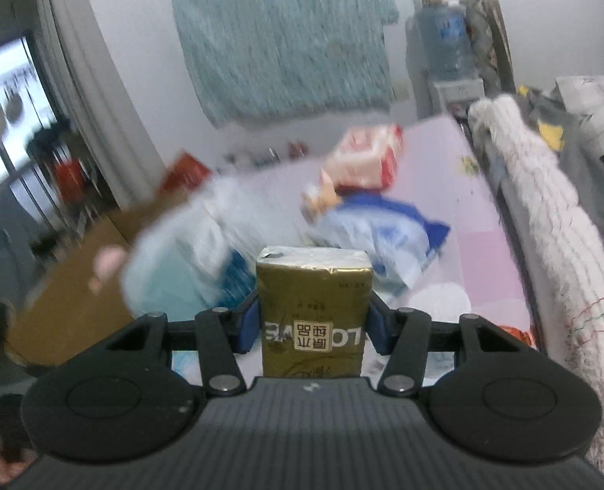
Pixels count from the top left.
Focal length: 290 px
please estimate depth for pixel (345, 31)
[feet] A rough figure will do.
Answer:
Approx. 4 ft
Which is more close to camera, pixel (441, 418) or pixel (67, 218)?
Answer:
Pixel (441, 418)
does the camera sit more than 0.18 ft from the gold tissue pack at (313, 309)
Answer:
Yes
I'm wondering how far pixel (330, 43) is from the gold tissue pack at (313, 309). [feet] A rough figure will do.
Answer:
Approx. 5 ft
